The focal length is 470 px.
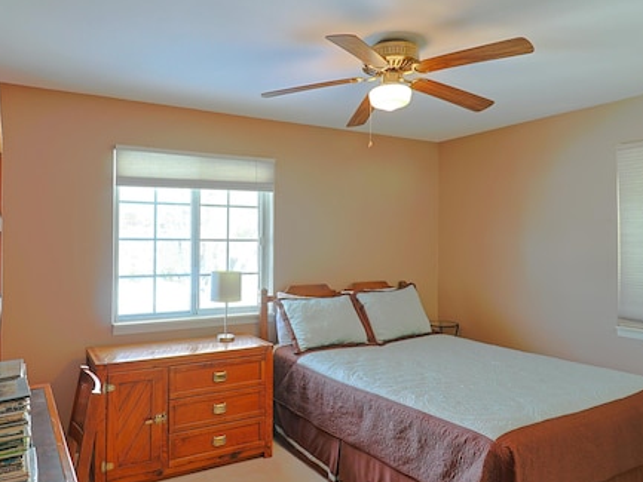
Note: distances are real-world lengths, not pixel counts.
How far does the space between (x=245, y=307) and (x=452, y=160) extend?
2.49m

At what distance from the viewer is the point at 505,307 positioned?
427cm

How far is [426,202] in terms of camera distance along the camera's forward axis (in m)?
4.82

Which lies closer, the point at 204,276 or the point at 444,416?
the point at 444,416

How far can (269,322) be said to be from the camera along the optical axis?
148 inches

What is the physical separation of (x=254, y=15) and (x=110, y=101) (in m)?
1.57

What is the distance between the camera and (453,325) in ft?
15.1

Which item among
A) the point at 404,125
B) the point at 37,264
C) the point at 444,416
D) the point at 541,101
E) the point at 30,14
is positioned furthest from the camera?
the point at 404,125

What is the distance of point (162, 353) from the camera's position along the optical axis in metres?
2.86

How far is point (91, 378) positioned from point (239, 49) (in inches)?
66.9

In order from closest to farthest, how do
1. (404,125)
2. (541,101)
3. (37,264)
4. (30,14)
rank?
(30,14) → (37,264) → (541,101) → (404,125)

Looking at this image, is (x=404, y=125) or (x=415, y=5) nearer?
(x=415, y=5)

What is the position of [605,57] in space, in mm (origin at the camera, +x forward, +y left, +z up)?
(2650, -1457, 963)

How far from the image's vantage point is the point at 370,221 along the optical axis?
4.39 meters

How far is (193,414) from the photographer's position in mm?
2857

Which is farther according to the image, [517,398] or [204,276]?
[204,276]

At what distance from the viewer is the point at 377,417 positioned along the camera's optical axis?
2.59 m

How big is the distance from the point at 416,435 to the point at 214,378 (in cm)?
126

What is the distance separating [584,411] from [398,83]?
1759mm

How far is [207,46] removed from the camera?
2.28 metres

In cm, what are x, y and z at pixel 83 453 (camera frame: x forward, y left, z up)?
(163, 86, -76)

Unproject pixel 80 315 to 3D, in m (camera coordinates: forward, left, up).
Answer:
(2.95, 1.58, -0.49)

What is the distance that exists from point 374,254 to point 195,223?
1738 mm
